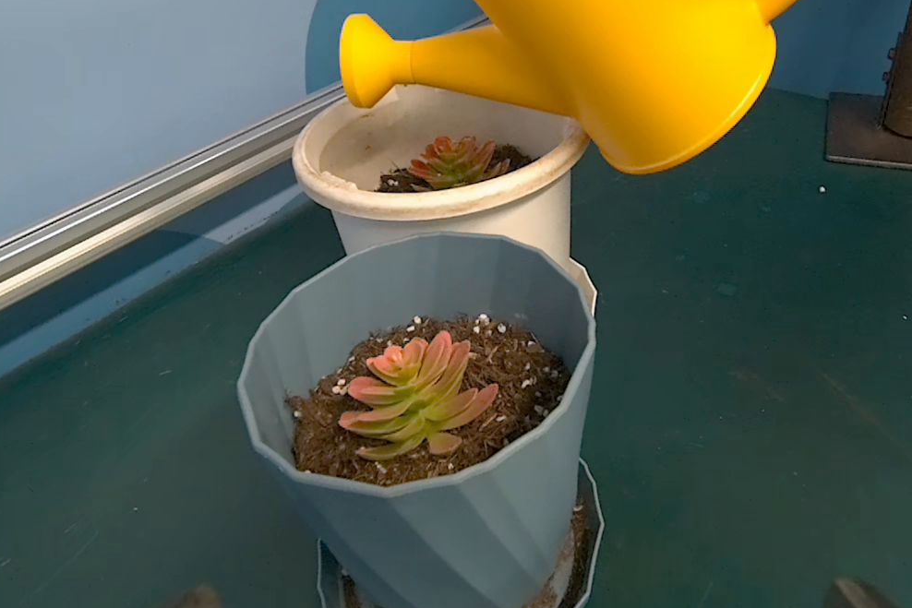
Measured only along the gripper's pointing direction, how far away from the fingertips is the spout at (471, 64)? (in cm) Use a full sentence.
Looking down the gripper's axis, the fingertips are behind the spout at (471, 64) by 23.1 centimetres.
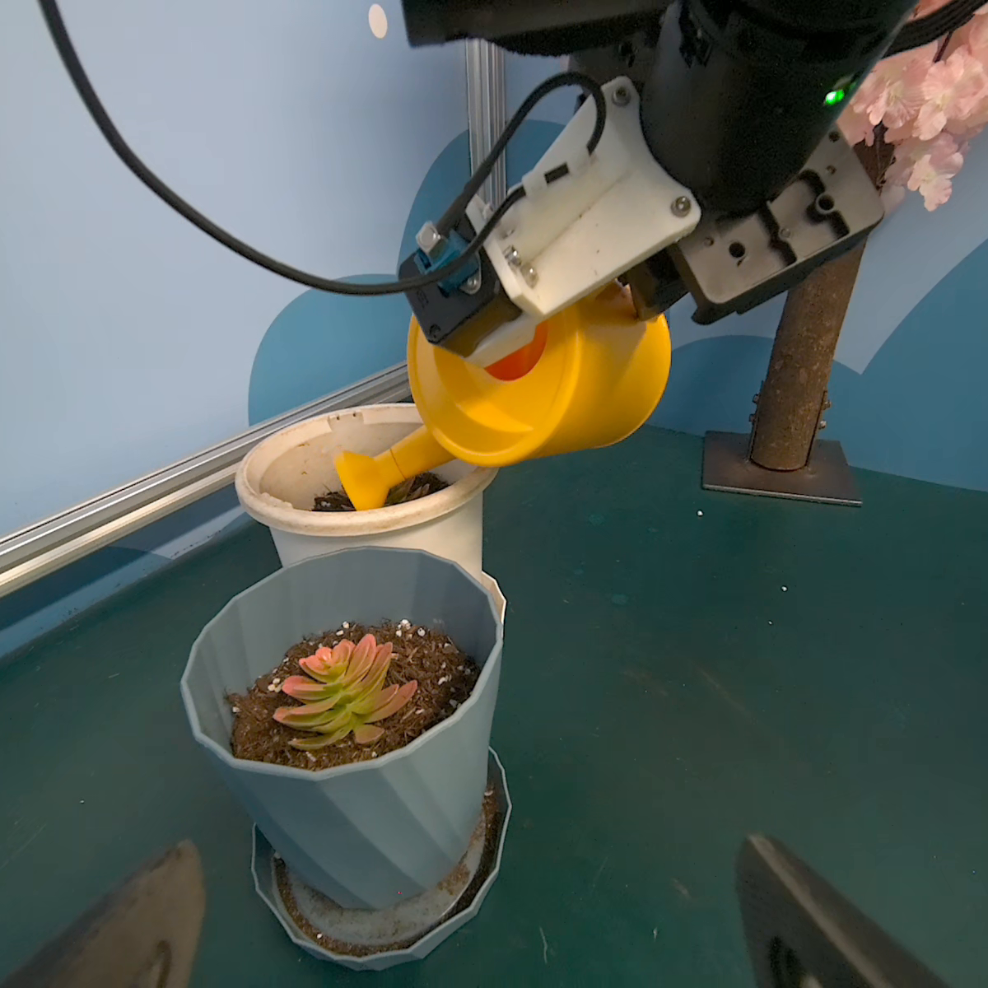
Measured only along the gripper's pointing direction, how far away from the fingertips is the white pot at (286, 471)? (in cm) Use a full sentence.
Looking down the gripper's axis, the fingertips are behind the white pot at (286, 471) by 29.1 centimetres.
